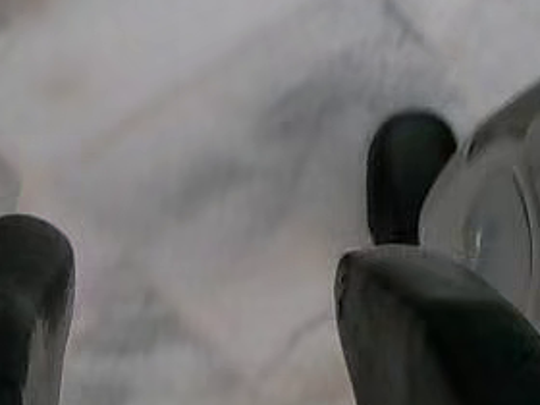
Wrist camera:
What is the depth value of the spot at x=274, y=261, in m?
The depth is 0.635 metres.
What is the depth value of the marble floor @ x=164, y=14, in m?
The depth is 0.608 metres.
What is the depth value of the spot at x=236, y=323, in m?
The depth is 0.643 metres.
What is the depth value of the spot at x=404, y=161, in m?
The depth is 0.595 metres.
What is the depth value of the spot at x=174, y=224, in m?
The depth is 0.631 metres.
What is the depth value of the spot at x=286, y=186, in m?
The depth is 0.627 metres.
